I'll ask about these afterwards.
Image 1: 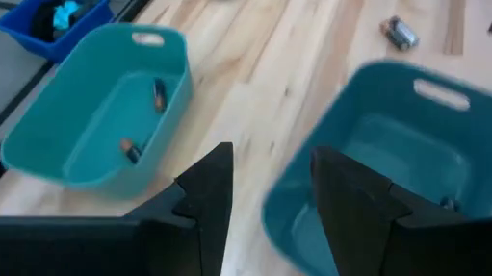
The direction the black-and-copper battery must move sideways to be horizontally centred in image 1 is left.
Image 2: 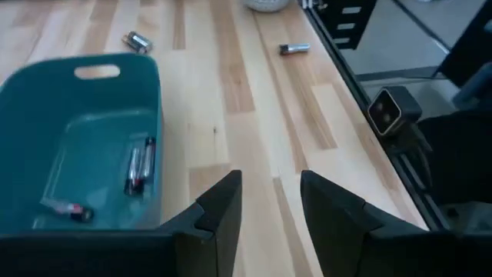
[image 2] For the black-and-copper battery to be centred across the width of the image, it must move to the right.
